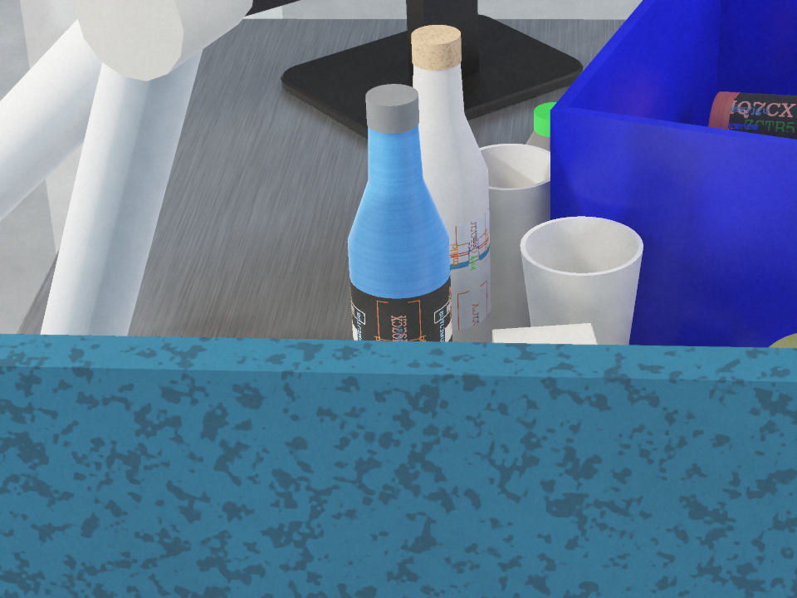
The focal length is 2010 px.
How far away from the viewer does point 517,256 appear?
131.8 centimetres

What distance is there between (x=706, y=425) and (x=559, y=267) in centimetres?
64.7

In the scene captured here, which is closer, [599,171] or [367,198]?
[367,198]

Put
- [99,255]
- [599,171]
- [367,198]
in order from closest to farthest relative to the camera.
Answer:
1. [99,255]
2. [367,198]
3. [599,171]

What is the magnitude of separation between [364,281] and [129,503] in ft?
1.683

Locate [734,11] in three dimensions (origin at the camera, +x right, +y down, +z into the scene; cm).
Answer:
(26.4, -22.6, 158.1)

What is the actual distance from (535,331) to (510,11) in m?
2.545

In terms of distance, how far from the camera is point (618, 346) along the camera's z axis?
2.126ft

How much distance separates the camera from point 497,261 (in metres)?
1.322

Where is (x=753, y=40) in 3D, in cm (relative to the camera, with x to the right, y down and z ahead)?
(28.0, -20.4, 158.7)

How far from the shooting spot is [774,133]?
58.39 inches

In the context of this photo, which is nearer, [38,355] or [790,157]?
[38,355]

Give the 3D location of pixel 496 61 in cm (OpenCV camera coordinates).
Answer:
(8.4, -20.3, 172.3)

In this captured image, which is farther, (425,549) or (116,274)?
(116,274)

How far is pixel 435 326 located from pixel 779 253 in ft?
0.732

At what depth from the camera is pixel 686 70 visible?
1519 millimetres

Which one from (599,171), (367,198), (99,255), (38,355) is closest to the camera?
(38,355)

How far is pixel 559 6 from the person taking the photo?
12.132 feet

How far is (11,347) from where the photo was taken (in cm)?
66.2

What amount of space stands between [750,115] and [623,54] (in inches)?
6.88

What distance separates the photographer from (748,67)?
160.0 centimetres

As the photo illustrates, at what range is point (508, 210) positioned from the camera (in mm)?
1297

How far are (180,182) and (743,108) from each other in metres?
0.435
